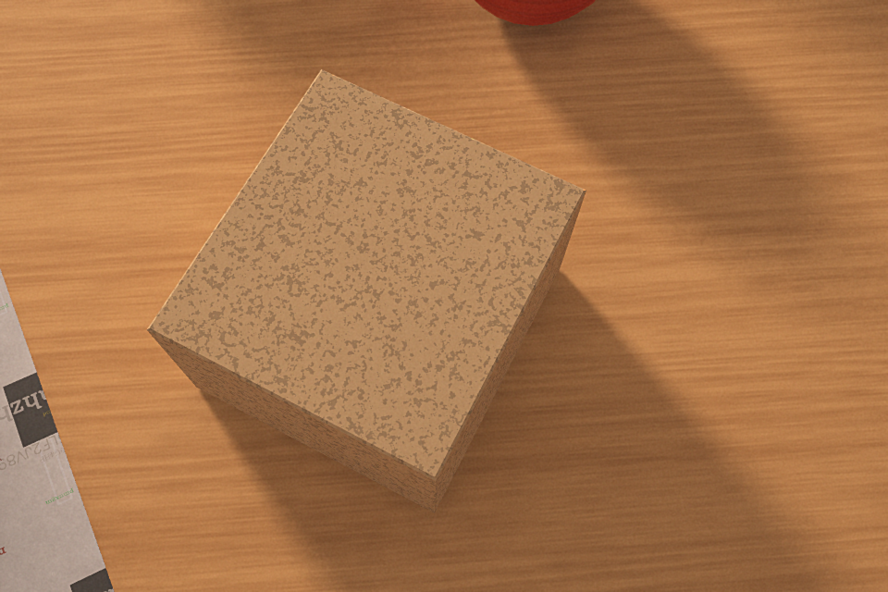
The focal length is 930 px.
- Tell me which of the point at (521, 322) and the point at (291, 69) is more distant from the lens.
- the point at (291, 69)
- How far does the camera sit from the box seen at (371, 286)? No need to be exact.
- roughly 293 millimetres
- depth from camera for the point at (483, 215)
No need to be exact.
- roughly 302 millimetres
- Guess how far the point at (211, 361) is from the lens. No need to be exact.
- roughly 284 millimetres
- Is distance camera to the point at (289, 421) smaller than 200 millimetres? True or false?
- false
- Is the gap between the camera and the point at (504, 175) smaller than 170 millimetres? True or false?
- false
